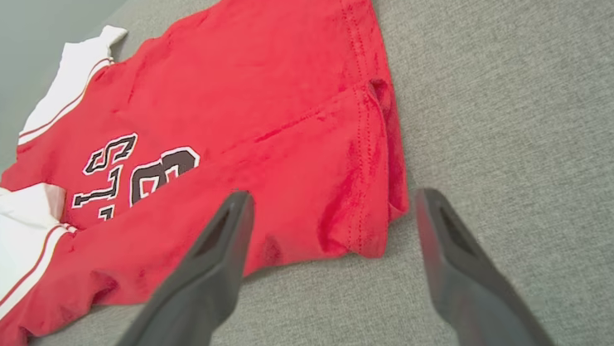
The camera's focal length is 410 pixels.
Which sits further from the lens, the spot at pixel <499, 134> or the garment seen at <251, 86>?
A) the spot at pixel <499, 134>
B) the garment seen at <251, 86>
B
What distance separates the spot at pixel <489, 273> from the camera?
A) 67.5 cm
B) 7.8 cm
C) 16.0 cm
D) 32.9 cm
B
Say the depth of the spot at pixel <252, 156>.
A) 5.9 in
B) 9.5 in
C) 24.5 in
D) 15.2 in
B
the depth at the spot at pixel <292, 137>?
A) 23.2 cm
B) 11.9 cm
A
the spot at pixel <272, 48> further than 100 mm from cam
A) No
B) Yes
B
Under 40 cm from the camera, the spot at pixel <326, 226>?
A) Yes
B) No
A
